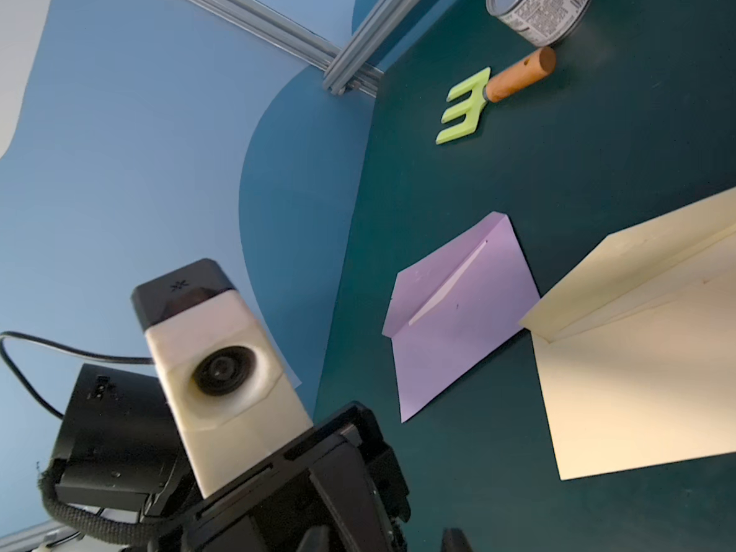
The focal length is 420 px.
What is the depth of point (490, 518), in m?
0.347
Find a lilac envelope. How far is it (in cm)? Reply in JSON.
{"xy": [461, 301], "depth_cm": 43.1}
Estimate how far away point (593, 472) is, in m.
0.279
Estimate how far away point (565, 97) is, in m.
0.365
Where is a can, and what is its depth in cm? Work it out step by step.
Position in the image: (536, 0)
Edge pixels: (487, 8), (585, 8)
Apparent span = 585 − 487 = 98 px
Actual span ≈ 8.4 cm
Depth = focal length × actual span / apparent span = 420 × 8.4 / 98 = 36.0 cm
